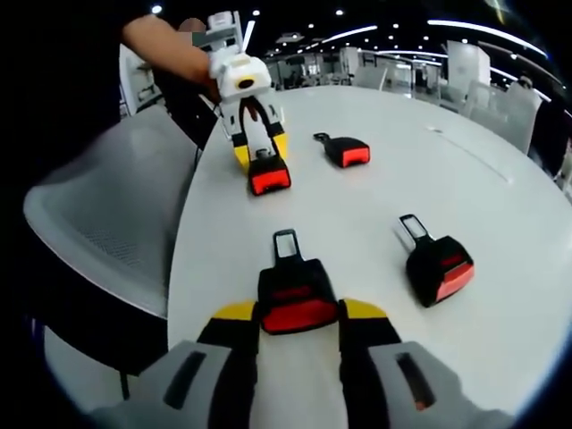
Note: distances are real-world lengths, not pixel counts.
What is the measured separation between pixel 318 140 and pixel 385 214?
9.09 inches

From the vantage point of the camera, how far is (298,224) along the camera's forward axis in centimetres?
19.1

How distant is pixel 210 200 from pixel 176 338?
18.7cm

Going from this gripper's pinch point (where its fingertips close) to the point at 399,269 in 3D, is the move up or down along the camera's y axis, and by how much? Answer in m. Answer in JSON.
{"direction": "up", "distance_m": 0.021}

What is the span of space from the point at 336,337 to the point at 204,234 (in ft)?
0.57

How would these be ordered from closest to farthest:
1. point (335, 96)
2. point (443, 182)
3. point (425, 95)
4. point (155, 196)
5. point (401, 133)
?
point (443, 182), point (155, 196), point (401, 133), point (335, 96), point (425, 95)

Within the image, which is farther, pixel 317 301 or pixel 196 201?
pixel 196 201

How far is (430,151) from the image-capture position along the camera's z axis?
0.925 ft

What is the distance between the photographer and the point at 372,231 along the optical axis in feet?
0.56

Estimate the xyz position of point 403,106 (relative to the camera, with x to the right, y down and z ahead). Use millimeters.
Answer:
(476, -488, 604)

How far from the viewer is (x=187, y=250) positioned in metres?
0.19

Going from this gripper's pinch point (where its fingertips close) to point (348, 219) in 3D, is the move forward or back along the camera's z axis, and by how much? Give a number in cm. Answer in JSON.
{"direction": "forward", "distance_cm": 6.0}

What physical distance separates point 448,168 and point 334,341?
318 millimetres

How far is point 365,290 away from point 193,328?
0.14 meters

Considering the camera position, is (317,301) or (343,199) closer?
(317,301)

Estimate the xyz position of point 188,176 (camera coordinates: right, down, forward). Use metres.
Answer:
(-0.221, -0.092, 0.349)

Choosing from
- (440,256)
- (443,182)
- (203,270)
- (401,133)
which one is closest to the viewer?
(440,256)

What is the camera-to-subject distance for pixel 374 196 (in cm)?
20.6

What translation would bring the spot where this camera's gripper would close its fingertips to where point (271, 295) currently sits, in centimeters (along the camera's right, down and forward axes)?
(-1.8, -1.4, -1.2)

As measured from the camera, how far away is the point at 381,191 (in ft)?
0.69

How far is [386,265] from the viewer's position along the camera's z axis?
0.14 m

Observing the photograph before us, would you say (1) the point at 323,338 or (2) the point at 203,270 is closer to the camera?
(1) the point at 323,338

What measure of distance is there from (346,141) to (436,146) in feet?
0.77

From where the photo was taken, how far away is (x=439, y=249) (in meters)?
0.11

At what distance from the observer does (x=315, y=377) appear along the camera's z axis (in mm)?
89

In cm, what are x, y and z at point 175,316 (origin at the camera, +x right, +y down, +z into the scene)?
(-10.4, 8.6, 12.9)

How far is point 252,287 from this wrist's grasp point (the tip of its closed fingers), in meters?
0.04
